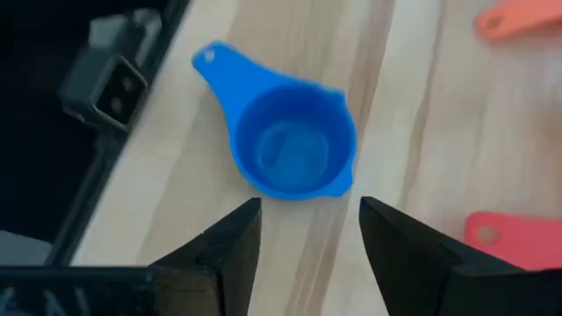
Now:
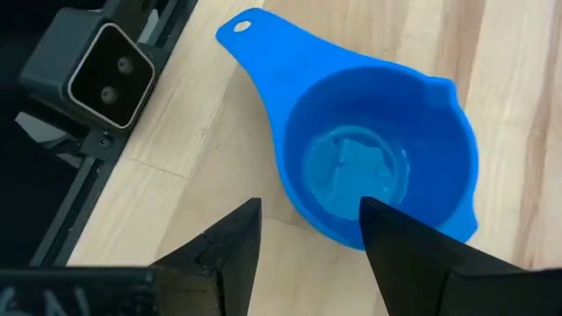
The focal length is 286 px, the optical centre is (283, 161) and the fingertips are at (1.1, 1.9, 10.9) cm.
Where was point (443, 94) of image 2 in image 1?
[337, 102]
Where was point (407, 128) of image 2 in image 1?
[322, 124]
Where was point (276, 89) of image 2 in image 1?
[231, 102]
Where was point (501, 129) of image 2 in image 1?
[395, 123]
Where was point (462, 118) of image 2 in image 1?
[348, 117]
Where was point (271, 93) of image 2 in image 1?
[228, 105]
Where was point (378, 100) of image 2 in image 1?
[301, 105]
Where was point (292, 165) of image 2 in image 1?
[246, 156]
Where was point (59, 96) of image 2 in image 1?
[87, 107]
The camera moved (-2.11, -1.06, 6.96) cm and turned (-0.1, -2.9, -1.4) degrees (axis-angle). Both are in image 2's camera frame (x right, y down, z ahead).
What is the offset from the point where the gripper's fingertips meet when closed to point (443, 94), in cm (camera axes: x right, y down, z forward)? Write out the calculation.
Same point in image 1: (337, 102)
Lens distortion: small
Without the rotation = (337, 102) rotated by (0.1, 2.9, 1.4) degrees = (354, 102)
Parallax in x = 354 - 443 = -89 px
Pixels from centre = 354 - 283 = 71 px
Depth = (focal length × move right - pixels from centre × move ahead) / parallax = (286 × (-2.11) - 71 × 6.96) / (-89) = (-603.46 - 494.16) / (-89) = -1097.62 / (-89) = 12.3 cm
Right of the camera = (x - centre x) × depth / focal length = (443 - 283) × 12.3 / 286 = 6.9 cm
Down from the camera = (y - centre y) × depth / focal length = (94 - 161) × 12.3 / 286 = -2.9 cm
Offset = (right, down, depth) - fingertips = (6.9, -2.9, 12.3) - (1.1, 1.9, 10.9) = (5.8, -4.8, 1.4) cm
Between the fingers? no
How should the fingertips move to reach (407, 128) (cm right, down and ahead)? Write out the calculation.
Same point in image 1: (322, 124)
Lens distortion: small
Without the rotation = (322, 124) rotated by (0.1, 2.9, 1.4) degrees = (338, 124)
Parallax in x = 338 - 407 = -69 px
Pixels from centre = 338 - 283 = 55 px
Depth = (focal length × move right - pixels from centre × move ahead) / parallax = (286 × (-2.11) - 55 × 6.96) / (-69) = (-603.46 - 382.8) / (-69) = -986.26 / (-69) = 14.3 cm
Right of the camera = (x - centre x) × depth / focal length = (407 - 283) × 14.3 / 286 = 6.2 cm
Down from the camera = (y - centre y) × depth / focal length = (128 - 161) × 14.3 / 286 = -1.7 cm
Offset = (right, down, depth) - fingertips = (6.2, -1.7, 14.3) - (1.1, 1.9, 10.9) = (5.1, -3.6, 3.4) cm
Between the fingers? no
